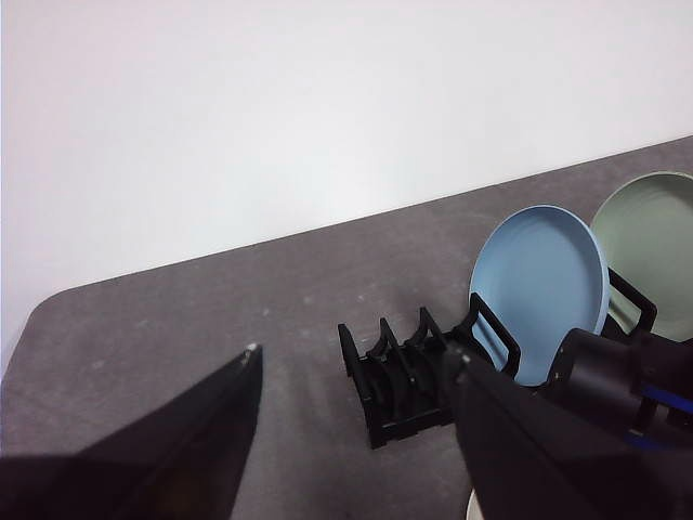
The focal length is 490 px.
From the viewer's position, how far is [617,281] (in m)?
0.583

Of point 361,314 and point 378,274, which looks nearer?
point 361,314

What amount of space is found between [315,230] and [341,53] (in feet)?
1.001

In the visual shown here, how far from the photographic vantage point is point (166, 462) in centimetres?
7.9

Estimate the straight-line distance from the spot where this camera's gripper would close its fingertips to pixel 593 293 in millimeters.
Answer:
429

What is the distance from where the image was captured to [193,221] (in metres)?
0.851

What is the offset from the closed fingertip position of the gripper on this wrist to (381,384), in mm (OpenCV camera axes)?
(30, 114, 449)

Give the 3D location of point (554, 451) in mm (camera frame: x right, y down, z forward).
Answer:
(32, 30, 78)

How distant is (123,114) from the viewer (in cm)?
73.8

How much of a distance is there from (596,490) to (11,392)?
0.788 m

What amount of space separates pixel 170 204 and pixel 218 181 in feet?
0.289

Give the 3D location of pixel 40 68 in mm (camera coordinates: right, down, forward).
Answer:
(-436, -267, 683)

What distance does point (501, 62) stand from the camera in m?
0.839

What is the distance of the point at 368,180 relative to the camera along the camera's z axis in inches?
35.24

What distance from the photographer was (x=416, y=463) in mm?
510

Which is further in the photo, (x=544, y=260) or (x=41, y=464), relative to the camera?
(x=544, y=260)

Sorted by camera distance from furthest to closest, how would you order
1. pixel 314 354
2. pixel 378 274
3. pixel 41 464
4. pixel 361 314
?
pixel 378 274, pixel 361 314, pixel 314 354, pixel 41 464

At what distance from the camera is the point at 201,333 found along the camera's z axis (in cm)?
71.2

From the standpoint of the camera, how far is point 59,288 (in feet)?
2.793

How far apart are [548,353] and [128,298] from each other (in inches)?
25.24

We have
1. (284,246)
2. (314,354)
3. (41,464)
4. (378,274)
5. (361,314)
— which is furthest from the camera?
(284,246)

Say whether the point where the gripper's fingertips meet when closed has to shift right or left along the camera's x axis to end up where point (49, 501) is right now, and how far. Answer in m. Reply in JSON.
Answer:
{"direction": "left", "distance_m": 0.034}

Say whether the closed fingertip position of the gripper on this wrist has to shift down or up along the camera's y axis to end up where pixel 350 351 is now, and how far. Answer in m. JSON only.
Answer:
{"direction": "down", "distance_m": 0.071}

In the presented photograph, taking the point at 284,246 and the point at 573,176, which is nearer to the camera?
the point at 284,246

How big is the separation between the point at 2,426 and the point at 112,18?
1.811ft

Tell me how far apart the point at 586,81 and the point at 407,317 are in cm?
57.4

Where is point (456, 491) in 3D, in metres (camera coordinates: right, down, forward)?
(0.099, 0.224, 0.481)
